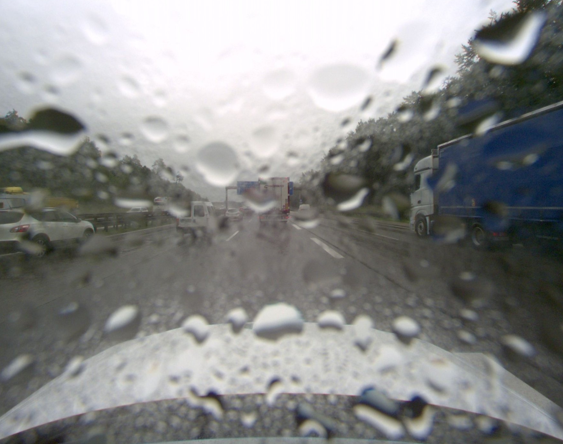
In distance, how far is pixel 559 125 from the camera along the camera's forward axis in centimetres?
767

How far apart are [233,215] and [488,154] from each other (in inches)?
1081

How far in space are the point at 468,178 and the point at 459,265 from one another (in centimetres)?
453

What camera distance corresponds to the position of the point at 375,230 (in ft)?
63.0

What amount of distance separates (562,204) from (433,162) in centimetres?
617

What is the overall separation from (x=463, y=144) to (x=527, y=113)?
283 cm

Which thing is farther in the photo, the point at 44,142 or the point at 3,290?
the point at 44,142

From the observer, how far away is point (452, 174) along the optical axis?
12083 millimetres

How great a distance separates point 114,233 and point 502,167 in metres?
19.8

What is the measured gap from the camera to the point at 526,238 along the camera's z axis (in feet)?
31.2

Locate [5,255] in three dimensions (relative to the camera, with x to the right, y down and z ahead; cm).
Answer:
(-792, 96, 855)

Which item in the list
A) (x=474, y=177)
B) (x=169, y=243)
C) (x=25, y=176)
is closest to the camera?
(x=474, y=177)

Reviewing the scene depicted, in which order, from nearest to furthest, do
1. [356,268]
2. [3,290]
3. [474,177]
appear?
[356,268] < [3,290] < [474,177]

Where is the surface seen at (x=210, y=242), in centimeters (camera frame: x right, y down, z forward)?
(-365, 102, 1558)

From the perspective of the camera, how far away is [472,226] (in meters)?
11.1

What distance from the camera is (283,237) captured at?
25917 mm

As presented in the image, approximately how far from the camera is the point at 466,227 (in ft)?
37.3

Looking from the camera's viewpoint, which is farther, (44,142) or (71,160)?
(71,160)

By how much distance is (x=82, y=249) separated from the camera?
1161 cm

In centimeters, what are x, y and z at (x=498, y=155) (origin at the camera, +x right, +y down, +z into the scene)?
(651, -201, 969)

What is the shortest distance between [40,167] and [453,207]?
250 feet

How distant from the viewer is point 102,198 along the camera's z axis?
7553cm
